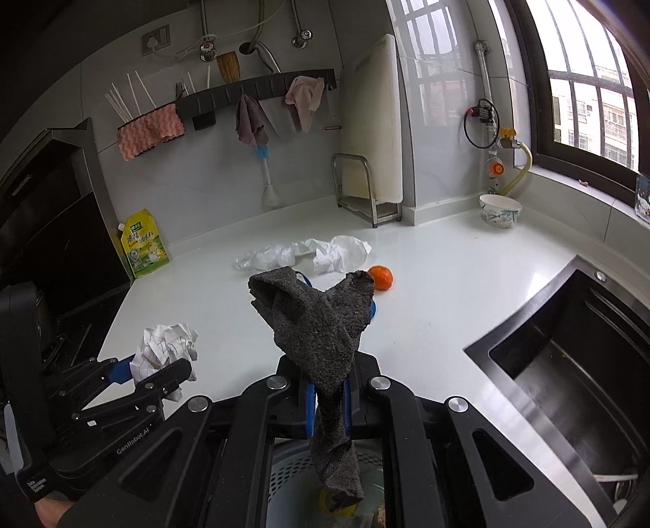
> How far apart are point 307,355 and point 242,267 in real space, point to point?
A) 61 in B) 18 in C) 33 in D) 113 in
B) 18 in
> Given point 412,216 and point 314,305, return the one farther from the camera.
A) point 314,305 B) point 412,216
B) point 412,216
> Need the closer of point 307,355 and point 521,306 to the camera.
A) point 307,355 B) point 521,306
A) point 307,355
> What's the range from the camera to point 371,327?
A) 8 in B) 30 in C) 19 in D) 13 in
D) 13 in
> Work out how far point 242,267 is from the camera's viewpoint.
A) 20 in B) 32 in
A) 20 in
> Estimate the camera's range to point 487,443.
2 in
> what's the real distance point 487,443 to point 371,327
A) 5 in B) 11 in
B) 11 in
